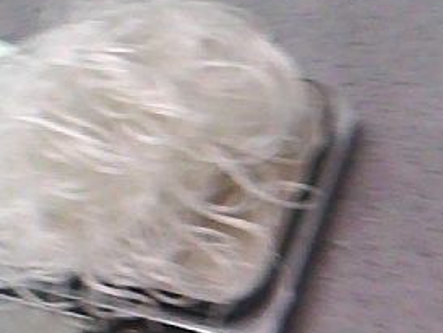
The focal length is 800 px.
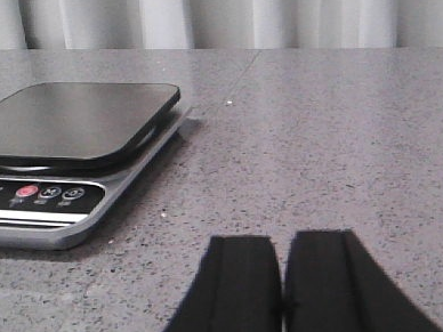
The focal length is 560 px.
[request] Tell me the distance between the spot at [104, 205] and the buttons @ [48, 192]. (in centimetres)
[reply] 3.8
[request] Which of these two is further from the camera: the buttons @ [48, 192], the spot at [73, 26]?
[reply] spot at [73, 26]
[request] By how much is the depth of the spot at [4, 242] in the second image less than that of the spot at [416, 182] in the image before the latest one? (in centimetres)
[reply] 6.4
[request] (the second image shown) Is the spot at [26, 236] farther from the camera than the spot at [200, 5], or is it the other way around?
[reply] spot at [200, 5]
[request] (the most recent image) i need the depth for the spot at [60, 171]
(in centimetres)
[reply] 36.6
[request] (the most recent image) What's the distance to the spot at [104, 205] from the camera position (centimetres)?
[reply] 33.5
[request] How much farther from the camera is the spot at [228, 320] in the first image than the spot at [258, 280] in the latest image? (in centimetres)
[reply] 24.5
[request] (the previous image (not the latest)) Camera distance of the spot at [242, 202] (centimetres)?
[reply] 35.9
